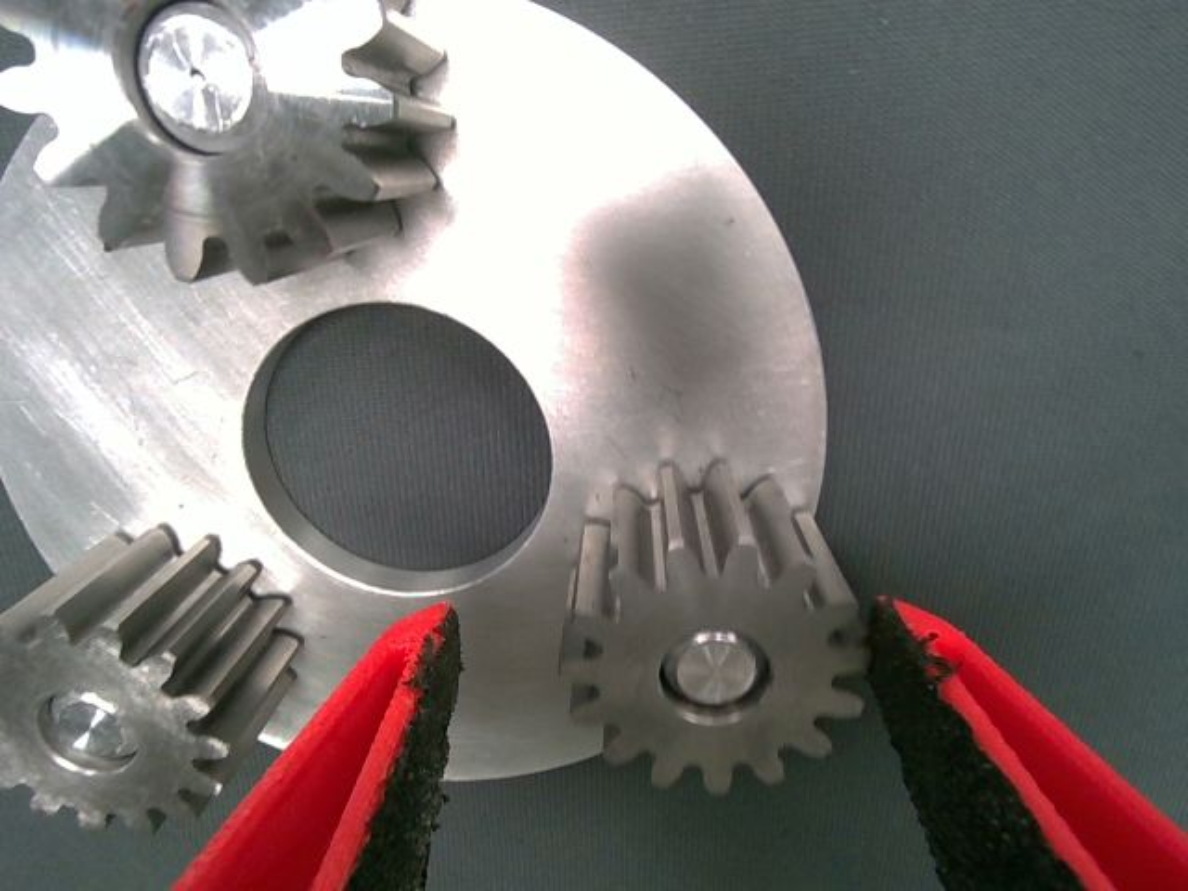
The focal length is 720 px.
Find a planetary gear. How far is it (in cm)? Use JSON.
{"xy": [711, 632], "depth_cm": 9.1}
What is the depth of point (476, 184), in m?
0.098
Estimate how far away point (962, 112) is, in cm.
9.9
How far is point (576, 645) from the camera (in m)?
0.092
